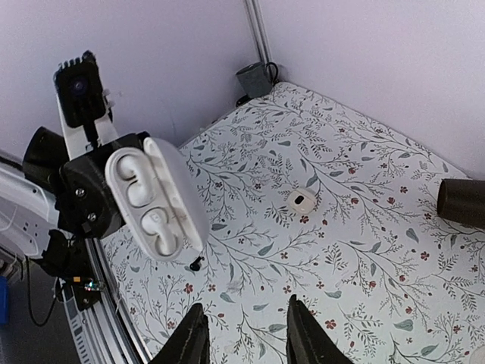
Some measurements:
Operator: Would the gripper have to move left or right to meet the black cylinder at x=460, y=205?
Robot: right
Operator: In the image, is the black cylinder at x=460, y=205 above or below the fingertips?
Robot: above
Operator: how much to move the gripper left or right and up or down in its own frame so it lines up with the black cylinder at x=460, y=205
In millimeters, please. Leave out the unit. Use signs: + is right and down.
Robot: [369, 92]
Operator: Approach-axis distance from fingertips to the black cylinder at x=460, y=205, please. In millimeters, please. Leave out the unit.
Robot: 218
